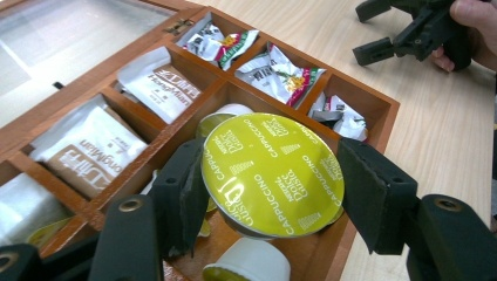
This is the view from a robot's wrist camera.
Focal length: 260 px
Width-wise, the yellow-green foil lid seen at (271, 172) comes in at 5.0 centimetres.
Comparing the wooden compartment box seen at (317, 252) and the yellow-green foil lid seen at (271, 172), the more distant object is the wooden compartment box.
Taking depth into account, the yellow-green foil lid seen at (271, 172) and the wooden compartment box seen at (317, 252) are 11.3 centimetres apart.
